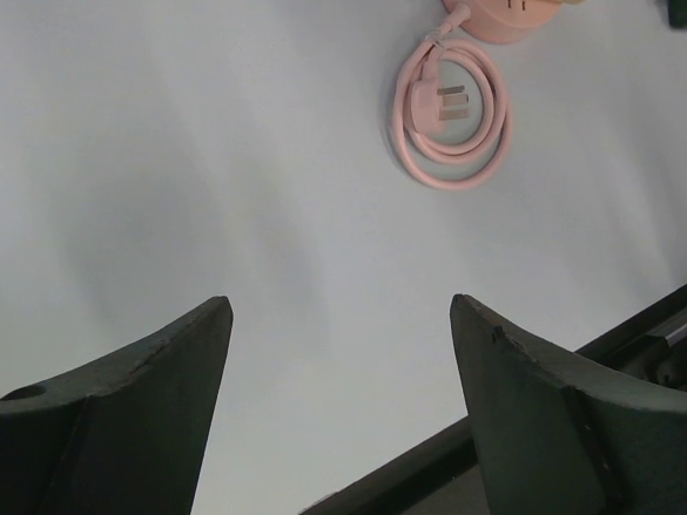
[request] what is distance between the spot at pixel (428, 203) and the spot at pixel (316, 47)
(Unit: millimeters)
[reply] about 134 mm
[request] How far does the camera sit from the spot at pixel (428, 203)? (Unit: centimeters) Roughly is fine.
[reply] about 34 cm
